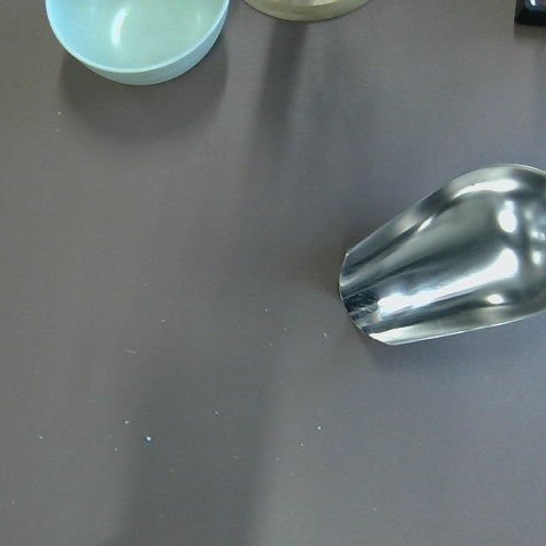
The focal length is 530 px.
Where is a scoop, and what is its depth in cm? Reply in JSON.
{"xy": [458, 256], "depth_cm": 32.8}
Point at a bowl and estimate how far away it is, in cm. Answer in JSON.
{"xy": [137, 35], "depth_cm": 41.7}
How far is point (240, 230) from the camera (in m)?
0.384
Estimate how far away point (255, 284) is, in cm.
37.6
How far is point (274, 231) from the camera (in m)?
0.380
